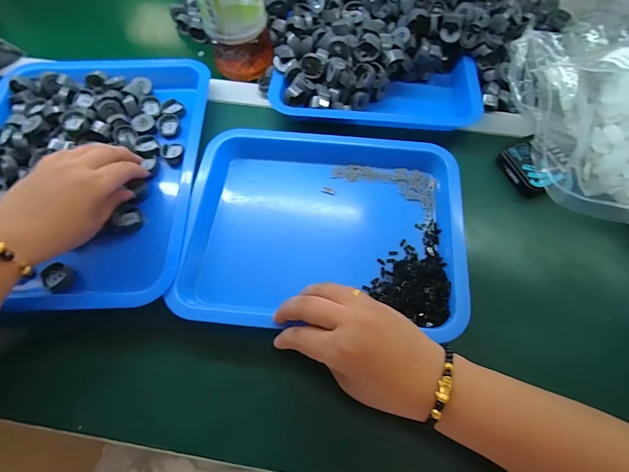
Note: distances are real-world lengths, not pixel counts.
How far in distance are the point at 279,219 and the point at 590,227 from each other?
0.361 m

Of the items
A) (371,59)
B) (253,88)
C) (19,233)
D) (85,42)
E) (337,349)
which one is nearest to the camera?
(337,349)

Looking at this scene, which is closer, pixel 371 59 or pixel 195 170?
pixel 195 170

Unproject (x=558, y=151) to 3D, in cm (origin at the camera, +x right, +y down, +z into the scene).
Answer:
(28.4, -9.8, 40.0)

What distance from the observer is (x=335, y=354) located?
0.255 m

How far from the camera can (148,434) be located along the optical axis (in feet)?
1.019

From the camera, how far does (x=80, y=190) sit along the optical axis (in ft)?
1.060

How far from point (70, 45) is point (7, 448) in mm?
1203

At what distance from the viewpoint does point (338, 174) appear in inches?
16.59

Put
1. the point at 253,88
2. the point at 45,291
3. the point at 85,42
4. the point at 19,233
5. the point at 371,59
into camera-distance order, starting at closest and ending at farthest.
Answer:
the point at 19,233, the point at 45,291, the point at 371,59, the point at 253,88, the point at 85,42

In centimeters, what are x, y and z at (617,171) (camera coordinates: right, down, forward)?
(34.0, -7.2, 38.4)

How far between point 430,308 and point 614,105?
1.045 feet

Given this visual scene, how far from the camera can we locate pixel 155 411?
1.037ft

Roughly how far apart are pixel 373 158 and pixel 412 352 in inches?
9.73

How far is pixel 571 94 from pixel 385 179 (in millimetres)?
216

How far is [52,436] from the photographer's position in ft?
1.250

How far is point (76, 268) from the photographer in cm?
36.9

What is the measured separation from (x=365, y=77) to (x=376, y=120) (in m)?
0.055

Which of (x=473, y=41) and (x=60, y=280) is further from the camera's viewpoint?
(x=473, y=41)

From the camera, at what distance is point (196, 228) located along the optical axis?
37.0 centimetres

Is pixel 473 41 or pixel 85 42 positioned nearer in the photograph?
pixel 473 41

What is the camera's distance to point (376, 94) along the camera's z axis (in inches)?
18.10

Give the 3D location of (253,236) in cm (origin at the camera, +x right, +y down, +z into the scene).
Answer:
(-6.6, 0.1, 39.5)
